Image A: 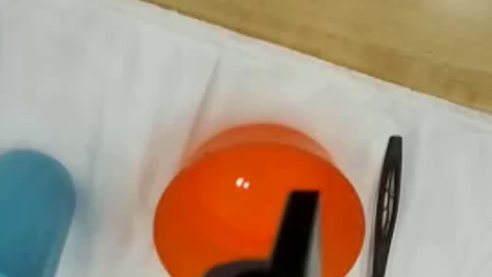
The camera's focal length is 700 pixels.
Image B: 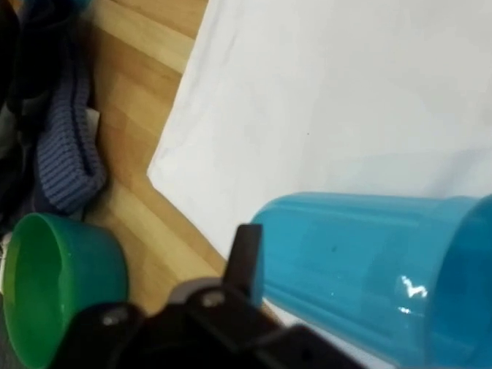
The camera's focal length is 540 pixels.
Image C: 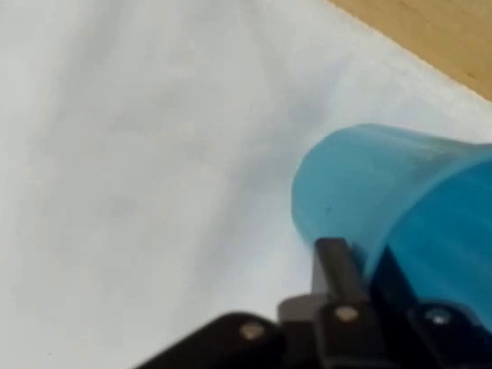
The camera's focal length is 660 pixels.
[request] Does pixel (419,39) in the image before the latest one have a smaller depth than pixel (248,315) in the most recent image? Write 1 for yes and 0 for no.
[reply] 0
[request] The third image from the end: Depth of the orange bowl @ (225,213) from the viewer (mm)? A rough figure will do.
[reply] 423 mm
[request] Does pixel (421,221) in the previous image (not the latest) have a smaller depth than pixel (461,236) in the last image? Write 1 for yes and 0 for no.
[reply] 1
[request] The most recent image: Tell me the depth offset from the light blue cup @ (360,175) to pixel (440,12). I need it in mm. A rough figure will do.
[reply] 76 mm
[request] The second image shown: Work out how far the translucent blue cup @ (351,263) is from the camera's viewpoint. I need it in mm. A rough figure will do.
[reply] 201 mm
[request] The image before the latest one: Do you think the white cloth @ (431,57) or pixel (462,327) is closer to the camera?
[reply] pixel (462,327)
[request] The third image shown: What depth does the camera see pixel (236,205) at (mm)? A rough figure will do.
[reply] 301 mm
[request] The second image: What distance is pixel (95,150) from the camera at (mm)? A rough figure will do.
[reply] 467 mm
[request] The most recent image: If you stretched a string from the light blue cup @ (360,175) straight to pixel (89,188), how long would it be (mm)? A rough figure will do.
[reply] 152 mm
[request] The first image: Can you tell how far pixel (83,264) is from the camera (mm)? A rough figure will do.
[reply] 470 mm
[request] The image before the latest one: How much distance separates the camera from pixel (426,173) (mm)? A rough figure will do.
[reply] 248 mm
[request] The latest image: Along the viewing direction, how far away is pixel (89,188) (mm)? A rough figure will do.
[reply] 311 mm
